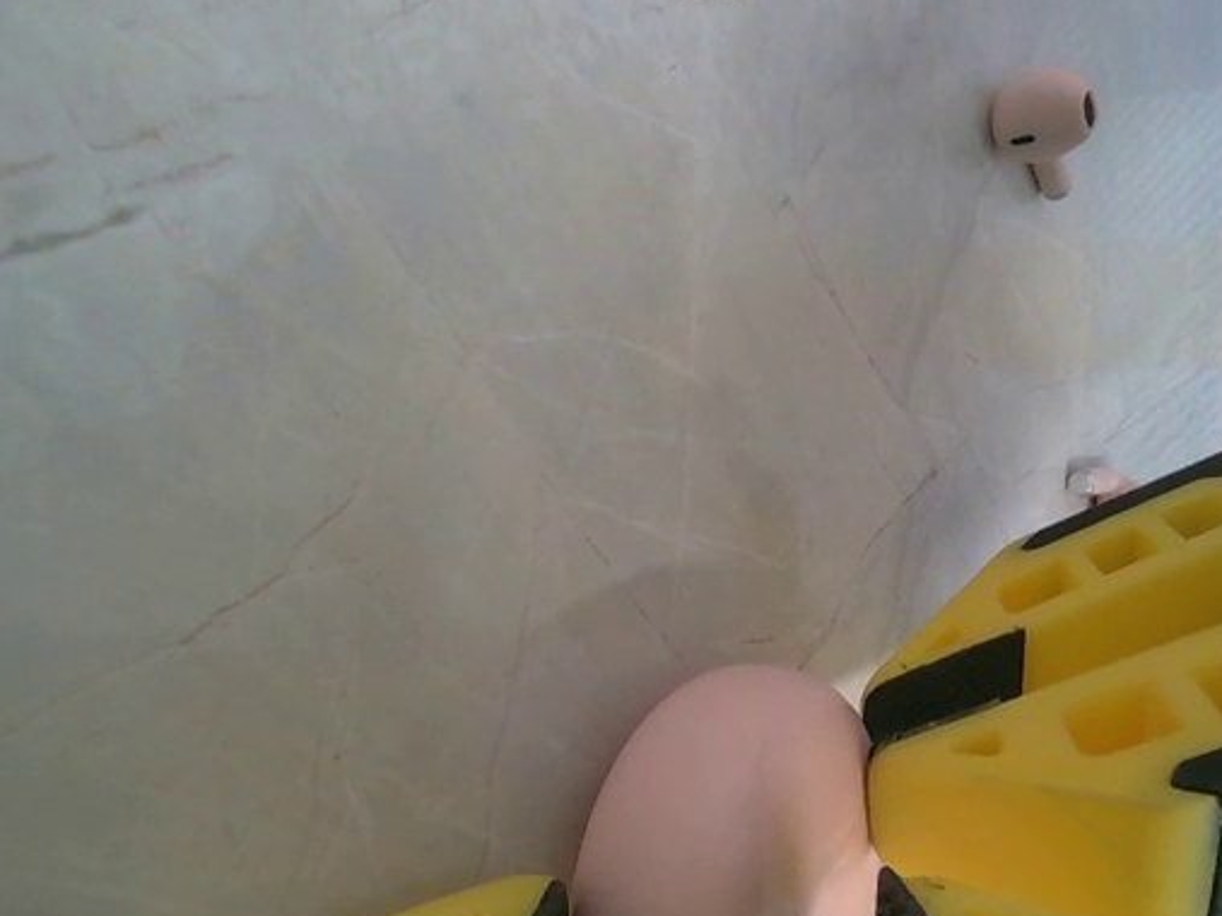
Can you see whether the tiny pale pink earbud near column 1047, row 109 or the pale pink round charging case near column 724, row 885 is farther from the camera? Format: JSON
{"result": "tiny pale pink earbud"}
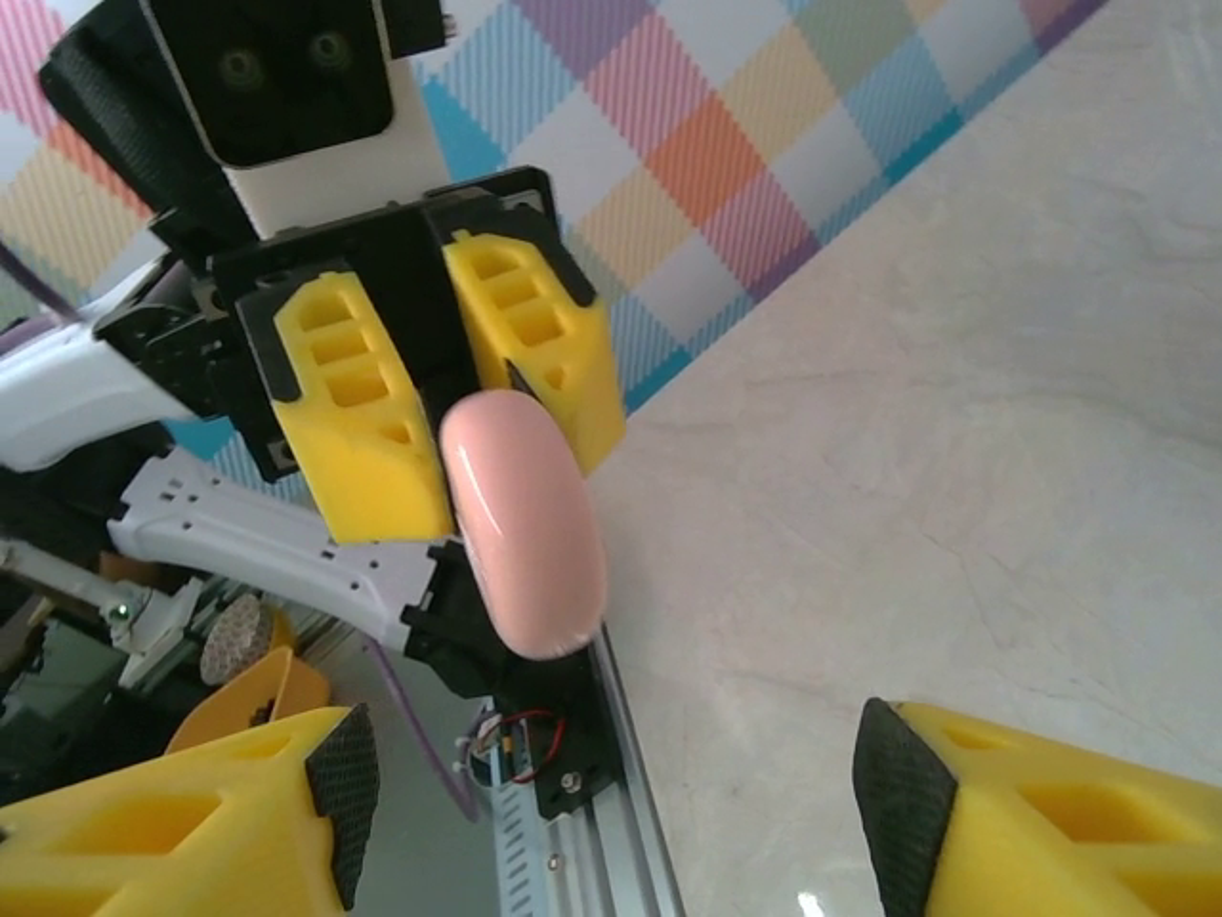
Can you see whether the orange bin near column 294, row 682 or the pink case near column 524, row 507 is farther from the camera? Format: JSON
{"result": "orange bin"}
